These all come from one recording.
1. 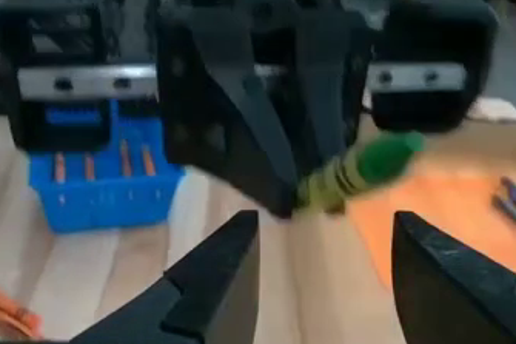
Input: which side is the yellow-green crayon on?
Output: Right.
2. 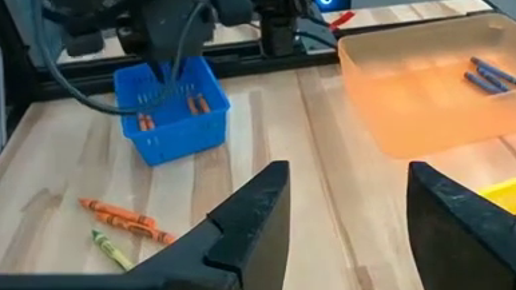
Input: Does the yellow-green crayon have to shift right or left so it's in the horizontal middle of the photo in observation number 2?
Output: Right.
